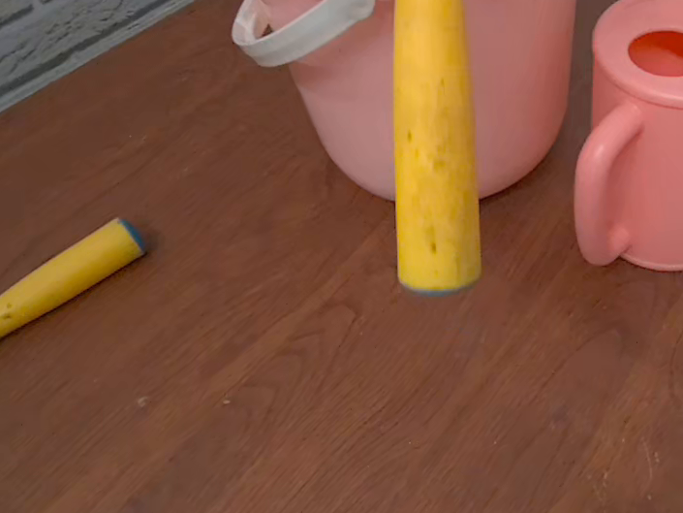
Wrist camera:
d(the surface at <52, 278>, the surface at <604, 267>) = 31.9 cm
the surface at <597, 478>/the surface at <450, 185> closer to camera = the surface at <450, 185>
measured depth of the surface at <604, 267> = 35.6 cm
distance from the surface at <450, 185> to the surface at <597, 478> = 18.1 cm
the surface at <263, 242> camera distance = 44.6 cm
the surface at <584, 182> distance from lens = 29.6 cm
